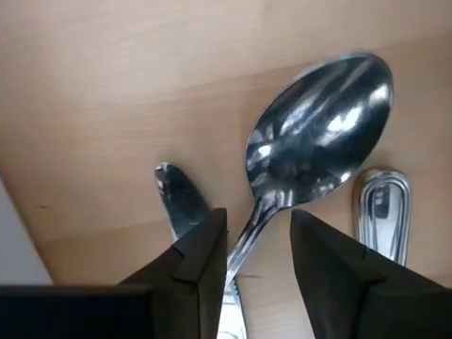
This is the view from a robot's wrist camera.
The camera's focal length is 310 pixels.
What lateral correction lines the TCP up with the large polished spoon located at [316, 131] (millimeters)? 19 mm right.
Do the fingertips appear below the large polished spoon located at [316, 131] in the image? Yes.
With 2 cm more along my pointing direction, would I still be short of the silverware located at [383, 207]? No.
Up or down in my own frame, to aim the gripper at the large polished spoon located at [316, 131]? Up.
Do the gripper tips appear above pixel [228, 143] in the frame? No.
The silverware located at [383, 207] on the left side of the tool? No.
